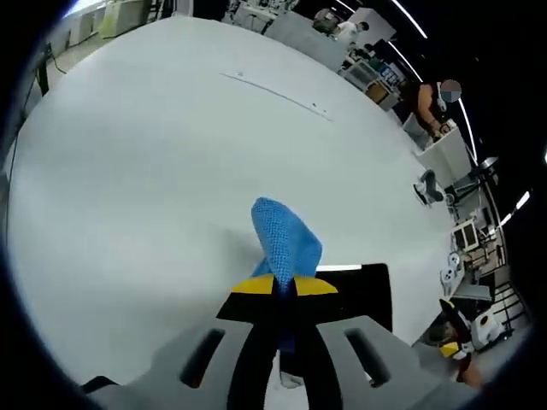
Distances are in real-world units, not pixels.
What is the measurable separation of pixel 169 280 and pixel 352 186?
333 millimetres

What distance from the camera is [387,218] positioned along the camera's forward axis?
1.181 ft

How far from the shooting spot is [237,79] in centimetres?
32.7

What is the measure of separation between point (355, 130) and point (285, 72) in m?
0.282

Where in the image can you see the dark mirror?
[368,289]

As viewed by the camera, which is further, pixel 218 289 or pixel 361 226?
pixel 361 226

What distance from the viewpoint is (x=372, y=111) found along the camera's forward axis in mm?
746

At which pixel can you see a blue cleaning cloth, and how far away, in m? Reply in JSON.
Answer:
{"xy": [286, 240], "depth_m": 0.130}

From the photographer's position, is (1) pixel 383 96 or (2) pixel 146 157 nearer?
(2) pixel 146 157

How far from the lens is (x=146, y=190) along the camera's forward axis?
0.522 feet

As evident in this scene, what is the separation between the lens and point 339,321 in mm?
62

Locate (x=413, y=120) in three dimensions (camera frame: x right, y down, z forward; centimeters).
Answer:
(108.9, -66.6, 109.0)

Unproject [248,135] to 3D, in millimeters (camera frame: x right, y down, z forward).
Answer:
(-51, -102, 263)

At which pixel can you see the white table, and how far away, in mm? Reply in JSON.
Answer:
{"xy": [171, 155], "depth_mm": 190}

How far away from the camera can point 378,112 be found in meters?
0.829

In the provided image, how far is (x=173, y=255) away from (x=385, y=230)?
37.4 centimetres

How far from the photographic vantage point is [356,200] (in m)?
0.324

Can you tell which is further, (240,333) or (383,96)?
(383,96)

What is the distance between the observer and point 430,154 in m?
0.834

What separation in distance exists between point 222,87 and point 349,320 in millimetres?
385
